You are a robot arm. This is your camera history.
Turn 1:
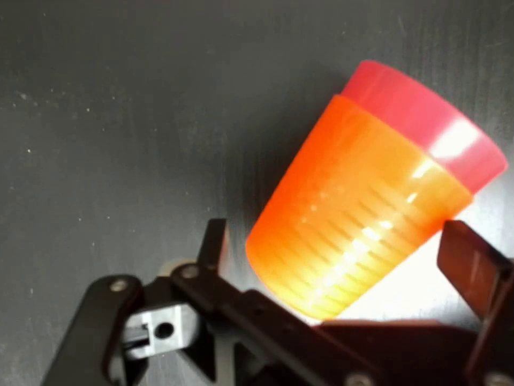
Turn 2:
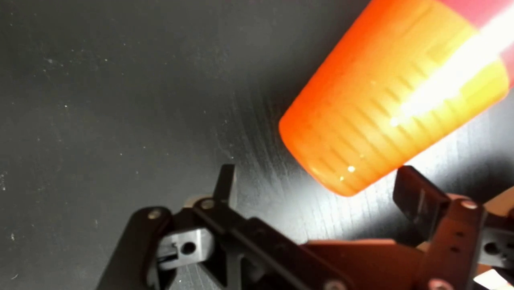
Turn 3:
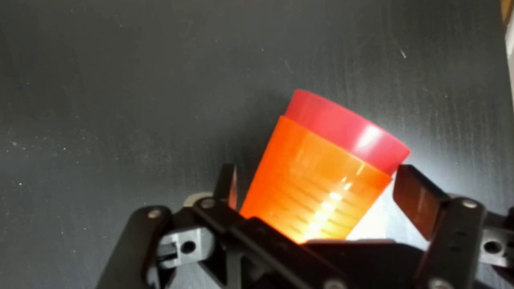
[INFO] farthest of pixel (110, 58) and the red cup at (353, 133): pixel (110, 58)
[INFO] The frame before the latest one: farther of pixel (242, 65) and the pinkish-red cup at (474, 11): pixel (242, 65)
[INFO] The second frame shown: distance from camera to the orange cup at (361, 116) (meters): 0.126
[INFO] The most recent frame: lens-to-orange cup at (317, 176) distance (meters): 0.141
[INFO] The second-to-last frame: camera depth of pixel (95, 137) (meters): 0.195
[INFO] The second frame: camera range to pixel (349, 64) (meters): 0.126
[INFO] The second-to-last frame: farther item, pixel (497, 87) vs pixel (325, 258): pixel (497, 87)
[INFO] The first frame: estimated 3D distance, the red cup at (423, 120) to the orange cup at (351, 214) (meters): 0.041
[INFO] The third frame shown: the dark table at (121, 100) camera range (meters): 0.217
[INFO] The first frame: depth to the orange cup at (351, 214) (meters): 0.144
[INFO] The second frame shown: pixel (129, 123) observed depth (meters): 0.193
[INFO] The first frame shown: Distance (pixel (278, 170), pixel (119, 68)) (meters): 0.103
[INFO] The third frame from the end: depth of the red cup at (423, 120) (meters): 0.134
